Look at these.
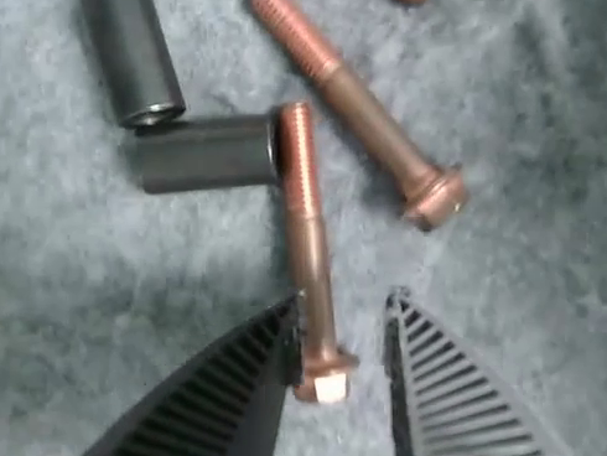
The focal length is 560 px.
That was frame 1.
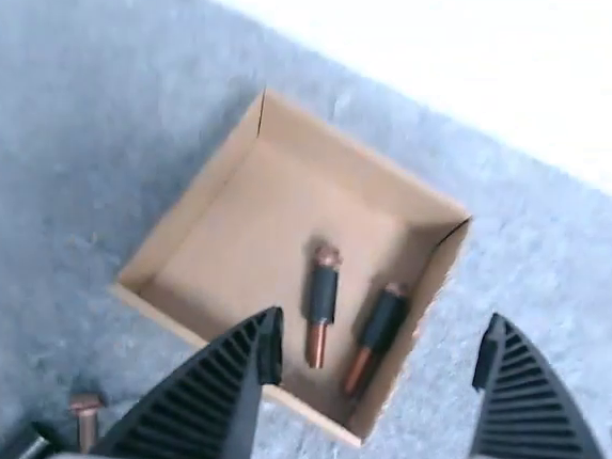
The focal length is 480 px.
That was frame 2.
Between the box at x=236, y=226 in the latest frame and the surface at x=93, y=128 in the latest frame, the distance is 0.120 m.
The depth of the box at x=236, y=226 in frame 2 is 0.320 m.
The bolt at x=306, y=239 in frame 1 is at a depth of 0.144 m.
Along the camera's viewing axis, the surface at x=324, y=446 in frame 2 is 0.283 m out.
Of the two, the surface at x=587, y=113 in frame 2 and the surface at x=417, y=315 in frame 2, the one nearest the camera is the surface at x=417, y=315 in frame 2.
